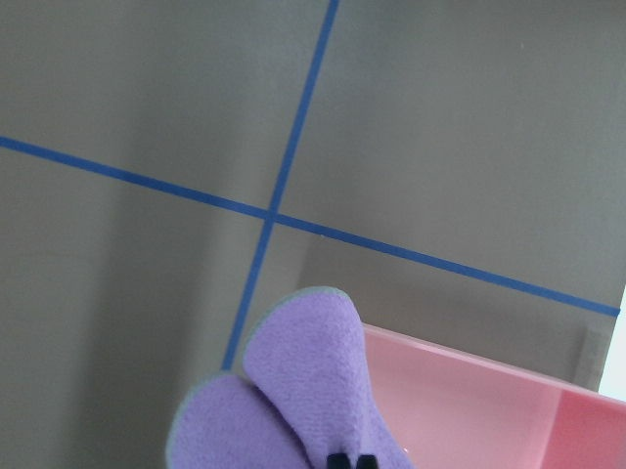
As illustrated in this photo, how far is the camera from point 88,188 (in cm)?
44.5

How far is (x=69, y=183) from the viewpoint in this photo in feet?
1.453

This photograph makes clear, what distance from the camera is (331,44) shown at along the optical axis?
18.58 inches

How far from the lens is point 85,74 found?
1.463 ft

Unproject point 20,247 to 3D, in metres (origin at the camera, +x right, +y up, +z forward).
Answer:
(-0.285, -0.014, 0.437)

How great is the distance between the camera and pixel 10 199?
0.437 m

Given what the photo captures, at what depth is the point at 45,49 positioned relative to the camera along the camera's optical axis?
442 mm

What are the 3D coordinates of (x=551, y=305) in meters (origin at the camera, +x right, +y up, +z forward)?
(0.258, -0.079, 0.493)

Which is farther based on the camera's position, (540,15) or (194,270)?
(540,15)

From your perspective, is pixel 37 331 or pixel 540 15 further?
pixel 540 15

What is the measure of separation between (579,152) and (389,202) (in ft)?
0.729

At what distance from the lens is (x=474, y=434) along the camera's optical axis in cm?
47.7

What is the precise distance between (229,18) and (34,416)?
0.439 metres

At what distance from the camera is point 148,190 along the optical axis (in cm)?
45.0

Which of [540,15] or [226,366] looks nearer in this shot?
[226,366]

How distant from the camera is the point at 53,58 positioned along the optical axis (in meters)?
0.443

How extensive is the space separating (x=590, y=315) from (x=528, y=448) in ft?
0.526

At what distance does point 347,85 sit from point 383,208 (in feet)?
0.441

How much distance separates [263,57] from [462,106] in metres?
0.217

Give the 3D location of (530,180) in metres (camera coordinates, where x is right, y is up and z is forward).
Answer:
(0.236, 0.058, 0.493)

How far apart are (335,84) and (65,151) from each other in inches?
10.98
